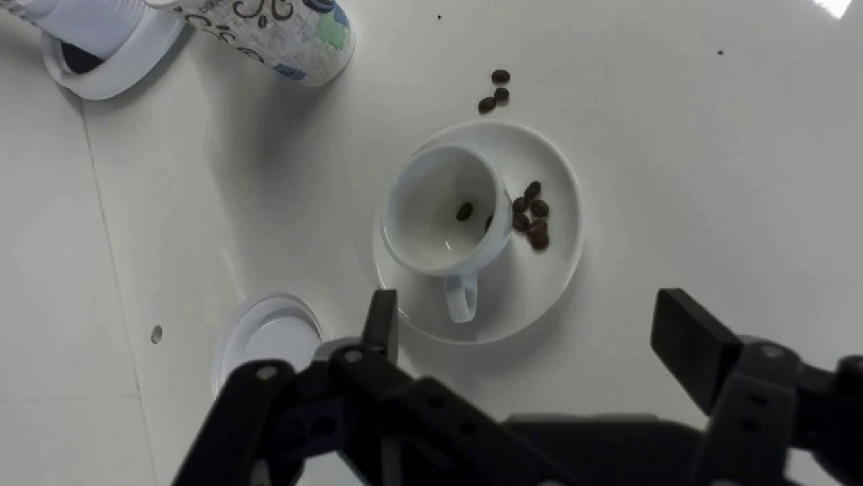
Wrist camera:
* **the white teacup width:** 0.066 m
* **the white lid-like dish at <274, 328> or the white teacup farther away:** the white lid-like dish
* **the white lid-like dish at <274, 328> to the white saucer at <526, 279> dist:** 0.178 m
